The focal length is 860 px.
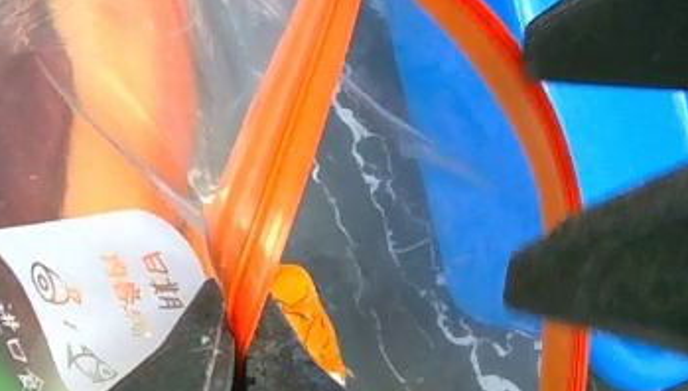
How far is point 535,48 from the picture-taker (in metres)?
0.20

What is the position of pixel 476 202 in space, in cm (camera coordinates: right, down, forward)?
(7.2, 0.4, 48.7)

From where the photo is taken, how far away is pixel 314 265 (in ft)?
1.47

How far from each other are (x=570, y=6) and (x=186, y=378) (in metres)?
0.14

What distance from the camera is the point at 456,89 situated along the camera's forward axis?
456mm

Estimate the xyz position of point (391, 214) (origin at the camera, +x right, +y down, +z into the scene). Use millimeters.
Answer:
(25, 10, 479)

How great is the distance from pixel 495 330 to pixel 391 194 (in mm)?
104

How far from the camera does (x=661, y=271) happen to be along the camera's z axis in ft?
0.43

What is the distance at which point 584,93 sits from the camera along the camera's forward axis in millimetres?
565

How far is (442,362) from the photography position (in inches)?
19.03

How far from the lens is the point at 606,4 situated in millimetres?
197

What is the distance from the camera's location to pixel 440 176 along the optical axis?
49.1 cm

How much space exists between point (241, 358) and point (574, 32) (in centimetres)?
12.4

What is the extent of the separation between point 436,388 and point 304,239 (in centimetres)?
11.4

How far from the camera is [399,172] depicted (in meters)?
0.49

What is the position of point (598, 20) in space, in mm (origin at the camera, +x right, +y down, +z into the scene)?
(57, -39, 199)
